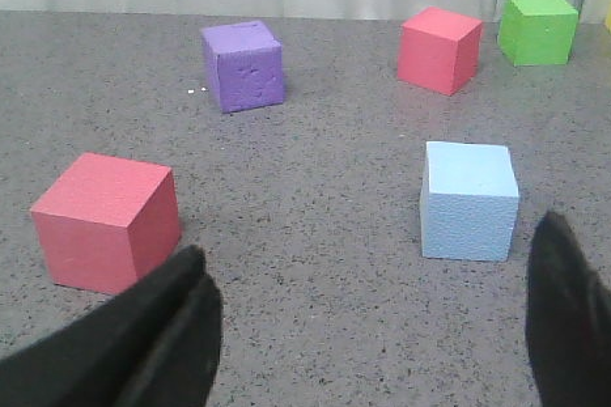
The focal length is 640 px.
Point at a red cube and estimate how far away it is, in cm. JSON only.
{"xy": [106, 217], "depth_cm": 37.1}
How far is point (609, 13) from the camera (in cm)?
79.8
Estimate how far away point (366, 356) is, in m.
0.377
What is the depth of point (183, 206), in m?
0.477
